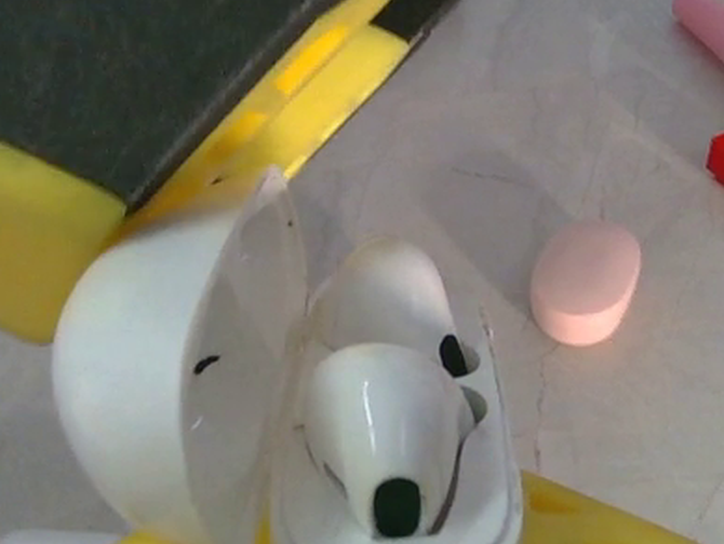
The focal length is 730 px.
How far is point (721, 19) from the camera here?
16.88 inches

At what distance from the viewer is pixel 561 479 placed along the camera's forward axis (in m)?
0.269

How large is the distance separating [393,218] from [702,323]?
0.159 meters

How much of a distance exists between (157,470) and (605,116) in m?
0.410

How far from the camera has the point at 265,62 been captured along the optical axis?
59 mm

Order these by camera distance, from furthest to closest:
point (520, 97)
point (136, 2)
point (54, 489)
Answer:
point (520, 97) > point (54, 489) > point (136, 2)

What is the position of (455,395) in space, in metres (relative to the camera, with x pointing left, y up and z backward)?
(-0.008, -0.011, -0.063)

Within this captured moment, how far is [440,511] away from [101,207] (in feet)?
0.122

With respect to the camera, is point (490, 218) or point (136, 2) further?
point (490, 218)

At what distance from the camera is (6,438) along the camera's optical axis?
323 millimetres

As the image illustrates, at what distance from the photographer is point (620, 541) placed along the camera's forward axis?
0.068 meters

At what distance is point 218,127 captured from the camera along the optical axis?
6.3 cm

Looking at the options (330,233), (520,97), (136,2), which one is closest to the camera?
(136,2)

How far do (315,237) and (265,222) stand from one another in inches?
12.18

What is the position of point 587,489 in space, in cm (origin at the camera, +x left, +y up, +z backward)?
(-8.2, -7.9, -26.5)

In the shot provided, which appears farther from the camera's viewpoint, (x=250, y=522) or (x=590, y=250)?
(x=590, y=250)

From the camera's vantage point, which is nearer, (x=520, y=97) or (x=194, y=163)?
(x=194, y=163)

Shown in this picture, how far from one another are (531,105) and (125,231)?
1.320 feet

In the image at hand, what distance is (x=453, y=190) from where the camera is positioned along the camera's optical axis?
392 millimetres

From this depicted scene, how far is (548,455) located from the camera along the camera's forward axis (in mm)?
277

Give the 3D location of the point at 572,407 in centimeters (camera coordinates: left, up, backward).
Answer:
(-8.4, -5.4, -29.0)

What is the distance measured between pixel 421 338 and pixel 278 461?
1.9 centimetres

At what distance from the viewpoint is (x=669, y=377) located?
11.50 inches
